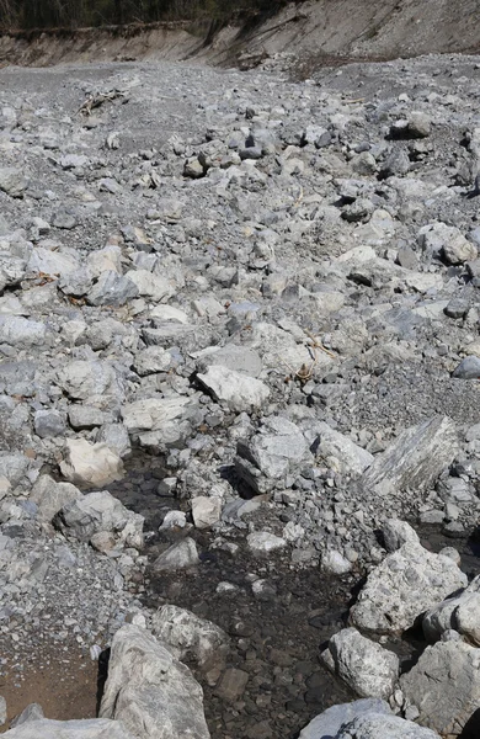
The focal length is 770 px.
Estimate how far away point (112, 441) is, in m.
4.691
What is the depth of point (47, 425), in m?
4.719
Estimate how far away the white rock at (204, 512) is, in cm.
408.2
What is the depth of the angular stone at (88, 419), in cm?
478.9
